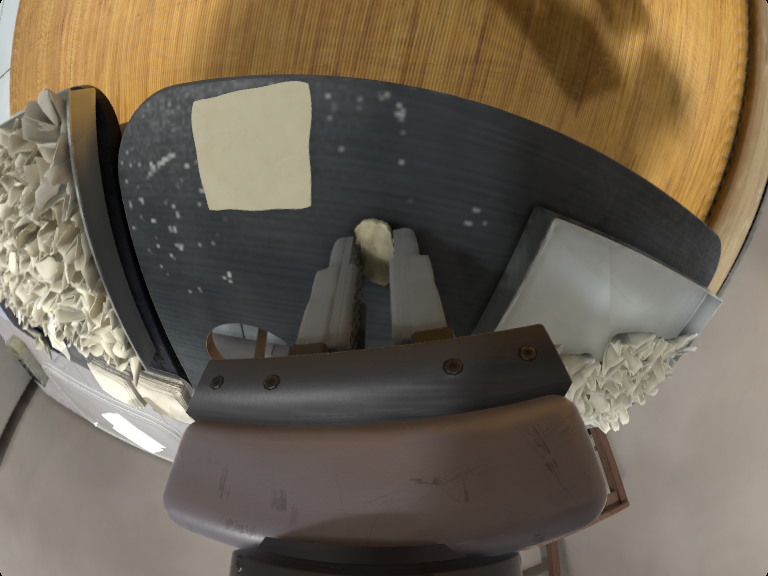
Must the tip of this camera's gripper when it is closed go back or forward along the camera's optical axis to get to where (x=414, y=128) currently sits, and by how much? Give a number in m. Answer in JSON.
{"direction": "back", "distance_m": 0.026}

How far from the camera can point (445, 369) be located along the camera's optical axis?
0.060 metres

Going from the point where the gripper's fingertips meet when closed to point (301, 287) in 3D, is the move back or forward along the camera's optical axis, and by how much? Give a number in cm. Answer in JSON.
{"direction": "forward", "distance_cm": 3.1}

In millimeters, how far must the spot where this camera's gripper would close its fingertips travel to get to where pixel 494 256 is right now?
75

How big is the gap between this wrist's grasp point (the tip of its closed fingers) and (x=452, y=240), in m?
0.047

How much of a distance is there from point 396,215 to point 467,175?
0.147 ft

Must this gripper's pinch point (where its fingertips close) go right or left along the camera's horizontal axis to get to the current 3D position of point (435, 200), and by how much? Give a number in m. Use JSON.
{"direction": "right", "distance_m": 0.031}

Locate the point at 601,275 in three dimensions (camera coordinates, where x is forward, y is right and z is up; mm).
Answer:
(179, 168, 10)

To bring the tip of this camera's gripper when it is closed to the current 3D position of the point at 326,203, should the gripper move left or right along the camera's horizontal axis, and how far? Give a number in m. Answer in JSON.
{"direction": "left", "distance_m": 0.028}

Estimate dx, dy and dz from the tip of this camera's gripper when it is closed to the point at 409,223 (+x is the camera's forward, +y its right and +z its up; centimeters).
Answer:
(0.6, 1.8, 1.9)

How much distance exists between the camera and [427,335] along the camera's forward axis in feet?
0.264

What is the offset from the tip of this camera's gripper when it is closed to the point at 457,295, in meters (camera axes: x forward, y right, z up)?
(0.037, 0.053, -0.022)

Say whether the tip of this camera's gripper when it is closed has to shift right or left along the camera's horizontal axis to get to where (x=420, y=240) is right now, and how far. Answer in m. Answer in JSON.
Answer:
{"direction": "right", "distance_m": 0.024}

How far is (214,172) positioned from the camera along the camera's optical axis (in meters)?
0.134

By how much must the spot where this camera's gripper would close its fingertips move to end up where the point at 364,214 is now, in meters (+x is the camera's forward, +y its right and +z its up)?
(0.002, -0.007, 0.023)

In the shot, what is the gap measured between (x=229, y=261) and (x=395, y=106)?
0.137m

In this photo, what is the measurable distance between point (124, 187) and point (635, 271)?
1.289 ft

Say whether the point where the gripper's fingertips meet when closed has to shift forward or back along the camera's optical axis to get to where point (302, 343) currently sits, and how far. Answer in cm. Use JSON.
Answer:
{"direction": "back", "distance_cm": 6.5}

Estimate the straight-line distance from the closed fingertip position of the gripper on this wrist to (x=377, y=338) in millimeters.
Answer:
82

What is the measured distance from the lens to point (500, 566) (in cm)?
2.8
